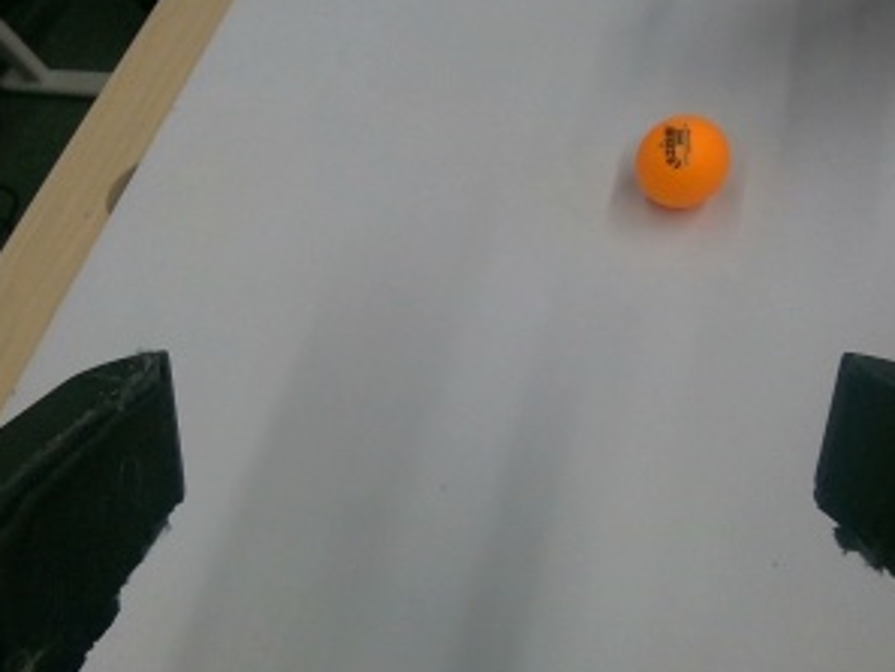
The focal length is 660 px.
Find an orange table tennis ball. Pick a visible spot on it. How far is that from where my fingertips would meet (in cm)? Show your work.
Where the fingertips would meet: pixel (495, 375), depth: about 11.4 cm
Orange table tennis ball: pixel (682, 158), depth: about 27.9 cm
Forward = object depth - fingertip depth = 27.9 - 11.4 = 16.5 cm
Right of the fingertips: about 9.4 cm
Down from the fingertips: about -8.2 cm
Total distance = sqrt(forward^2 + right^2 + down^2) = sqrt(16.5^2 + 9.4^2 + (-8.2)^2) = 20.7 cm
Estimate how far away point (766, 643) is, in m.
0.23
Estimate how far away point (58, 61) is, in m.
1.70
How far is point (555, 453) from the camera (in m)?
0.28
